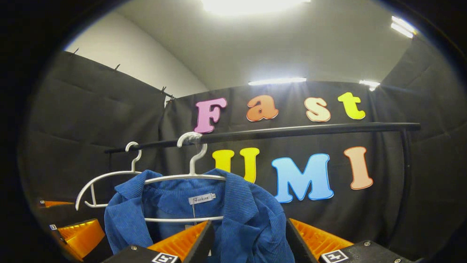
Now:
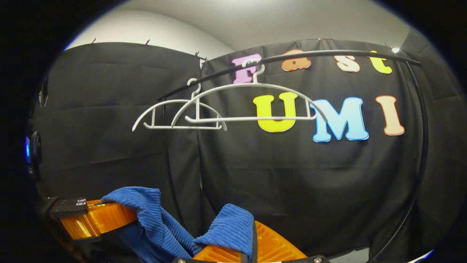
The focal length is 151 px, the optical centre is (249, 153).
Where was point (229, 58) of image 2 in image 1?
[194, 99]
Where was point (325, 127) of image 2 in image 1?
[287, 187]
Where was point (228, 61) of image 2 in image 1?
[192, 103]
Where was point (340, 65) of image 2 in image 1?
[309, 114]
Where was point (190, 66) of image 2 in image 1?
[155, 102]
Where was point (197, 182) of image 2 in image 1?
hidden
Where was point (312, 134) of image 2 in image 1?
[272, 195]
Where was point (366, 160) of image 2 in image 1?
[330, 217]
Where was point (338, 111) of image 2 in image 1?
[302, 170]
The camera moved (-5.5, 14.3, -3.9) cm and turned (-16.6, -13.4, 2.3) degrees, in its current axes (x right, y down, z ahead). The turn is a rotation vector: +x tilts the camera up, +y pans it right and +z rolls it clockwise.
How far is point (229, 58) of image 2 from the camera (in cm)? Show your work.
Same point in image 1: (194, 99)
Lens distortion: too large to triangulate
Depth: about 111.8 cm
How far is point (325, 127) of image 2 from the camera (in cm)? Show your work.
Same point in image 1: (287, 187)
Lens distortion: too large to triangulate
Depth: about 78.3 cm
